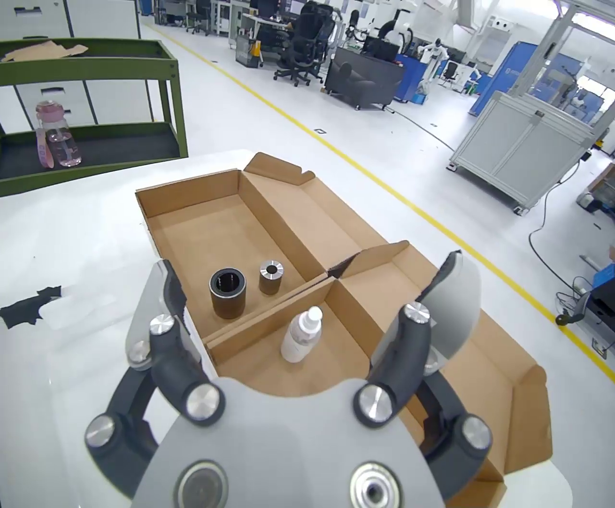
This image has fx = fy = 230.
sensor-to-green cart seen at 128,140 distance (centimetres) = 95
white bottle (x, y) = 300,335
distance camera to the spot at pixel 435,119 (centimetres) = 436
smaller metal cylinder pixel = 270,278
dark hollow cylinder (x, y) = 227,293
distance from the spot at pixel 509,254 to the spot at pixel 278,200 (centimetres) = 214
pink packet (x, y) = No pink packet in this image
